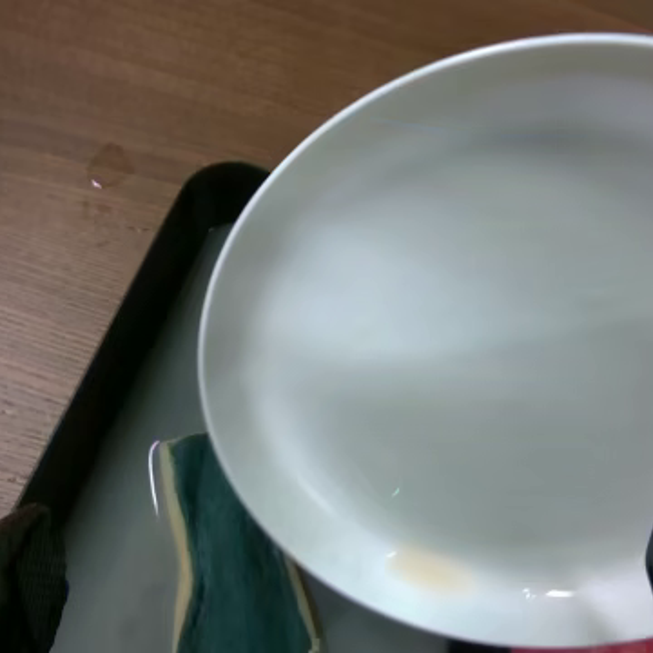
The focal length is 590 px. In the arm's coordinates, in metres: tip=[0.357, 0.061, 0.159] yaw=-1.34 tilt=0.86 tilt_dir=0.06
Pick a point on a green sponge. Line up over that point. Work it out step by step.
Green sponge: pixel (240, 606)
Where the gripper would land: (295, 549)
Offset right in the picture: about -0.015 m
Offset up in the picture: about -0.019 m
Picture right, in the arm's axes = (cos(yaw), sin(yaw)) = (cos(-1.34), sin(-1.34)) = (0.229, -0.973)
Picture up, in the arm's axes = (-sin(yaw), cos(yaw)) = (0.973, 0.229)
Move = offset right * picture right + offset up * picture up = -0.015 * (0.229, -0.973) + (-0.019) * (0.973, 0.229) = (-0.022, 0.010) m
Target = tip + move = (0.357, 0.061) + (-0.022, 0.010) = (0.335, 0.071) m
Length of the move = sqrt((-0.022)^2 + 0.010^2) = 0.024 m
Lined up before the move (within 0.02 m)? 0.024 >= 0.02, so no
